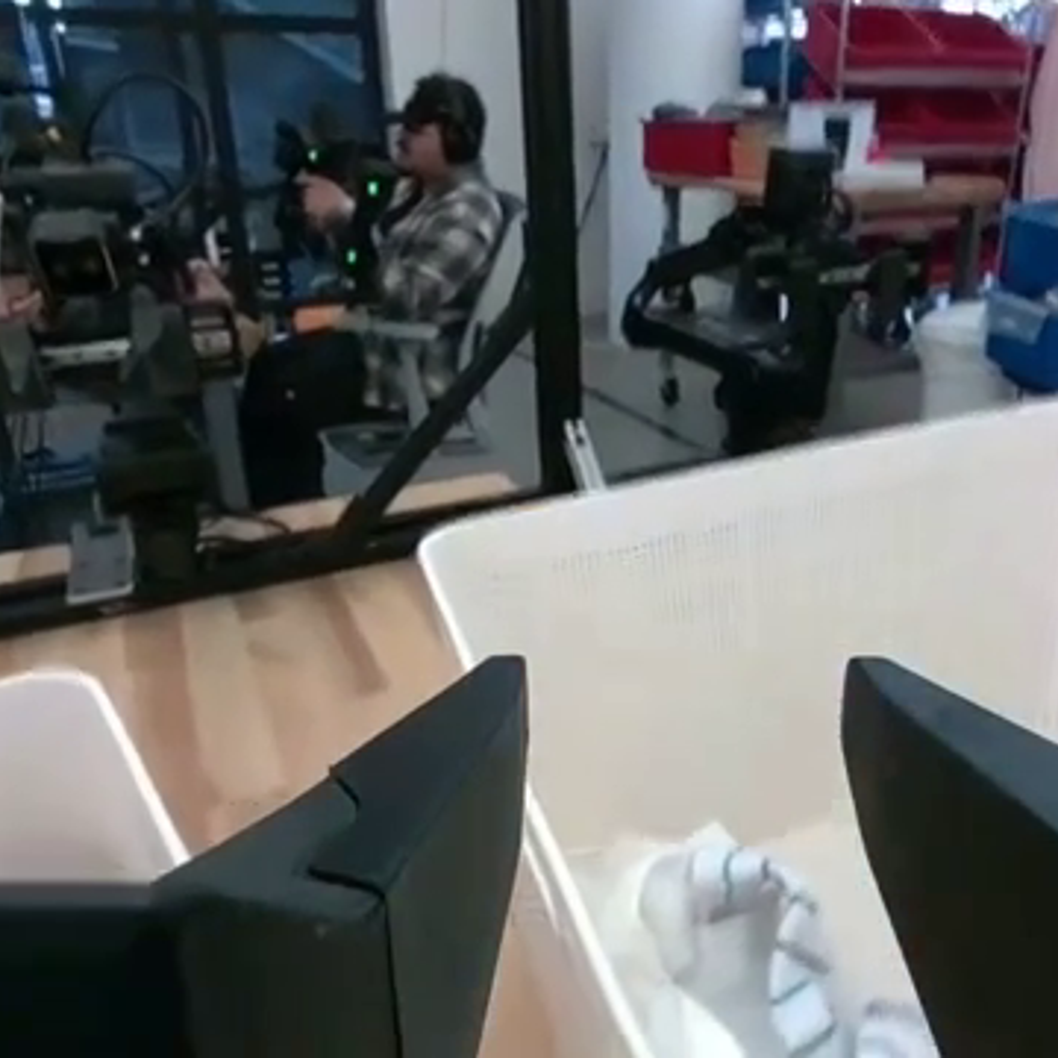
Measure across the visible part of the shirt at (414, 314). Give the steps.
Actual size: about 57.5 cm
Opposite edges: (386, 406), (453, 187)
Size in pixels = sqrt((453 - 386)^2 + (406 - 187)^2) = 229 px
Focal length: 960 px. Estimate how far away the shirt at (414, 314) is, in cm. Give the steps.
Depth = focal length * actual size / size in pixels = 960 * 57.5 / 229 = 241.0 cm
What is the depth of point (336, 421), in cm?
248.3
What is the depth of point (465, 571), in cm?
39.9
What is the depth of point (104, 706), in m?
0.283
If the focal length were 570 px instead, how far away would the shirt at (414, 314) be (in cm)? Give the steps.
Depth = focal length * actual size / size in pixels = 570 * 57.5 / 229 = 143.1 cm
